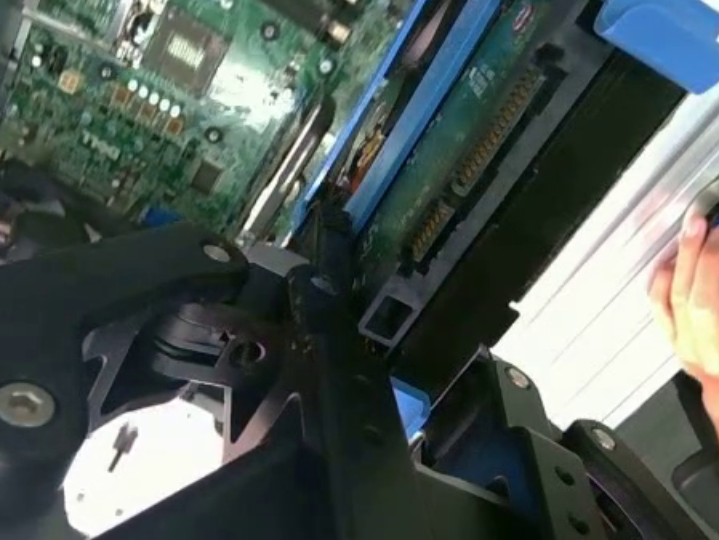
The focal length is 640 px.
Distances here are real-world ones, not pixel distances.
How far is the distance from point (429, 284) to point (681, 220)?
41.1 cm

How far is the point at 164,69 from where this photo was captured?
39.4 cm

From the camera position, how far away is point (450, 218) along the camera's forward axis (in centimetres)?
11.3

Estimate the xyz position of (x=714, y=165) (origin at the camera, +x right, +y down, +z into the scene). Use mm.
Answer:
(243, -71, 443)

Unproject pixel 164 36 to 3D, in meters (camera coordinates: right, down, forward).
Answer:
(-0.117, -0.140, 0.385)

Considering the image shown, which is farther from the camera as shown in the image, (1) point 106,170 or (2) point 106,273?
(1) point 106,170

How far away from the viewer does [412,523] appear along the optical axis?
0.070 m

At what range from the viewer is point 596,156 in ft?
0.344

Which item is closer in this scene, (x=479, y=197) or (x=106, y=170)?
(x=479, y=197)

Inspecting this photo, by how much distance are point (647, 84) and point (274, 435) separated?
3.05 inches

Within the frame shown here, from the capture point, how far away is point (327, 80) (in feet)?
1.308

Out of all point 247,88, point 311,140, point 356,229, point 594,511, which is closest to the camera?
point 594,511

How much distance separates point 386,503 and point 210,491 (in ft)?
0.065

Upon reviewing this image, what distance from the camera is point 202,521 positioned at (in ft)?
0.216

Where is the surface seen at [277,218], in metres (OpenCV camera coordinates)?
(-0.056, -0.035, 0.437)

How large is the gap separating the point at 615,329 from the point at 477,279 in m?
0.434

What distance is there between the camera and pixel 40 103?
40.5 centimetres

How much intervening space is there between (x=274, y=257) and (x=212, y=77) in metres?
0.303

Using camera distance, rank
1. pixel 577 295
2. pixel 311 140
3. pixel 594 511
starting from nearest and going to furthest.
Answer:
pixel 594 511 < pixel 311 140 < pixel 577 295

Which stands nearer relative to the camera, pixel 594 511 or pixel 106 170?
pixel 594 511

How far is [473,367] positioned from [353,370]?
0.140 feet

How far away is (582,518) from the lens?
85mm

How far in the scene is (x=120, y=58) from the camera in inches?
15.33
